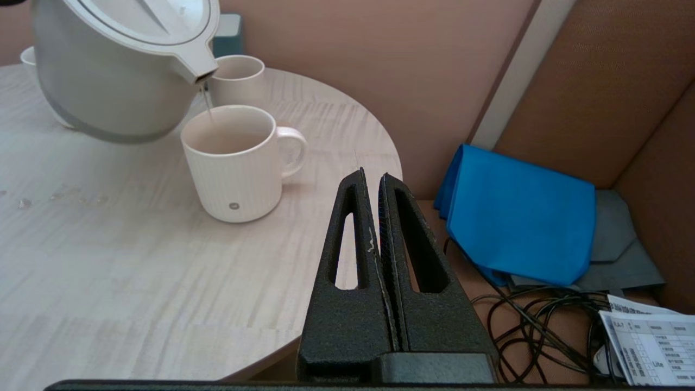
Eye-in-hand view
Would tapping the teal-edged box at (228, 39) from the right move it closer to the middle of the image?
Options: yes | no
no
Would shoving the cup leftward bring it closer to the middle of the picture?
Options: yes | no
no
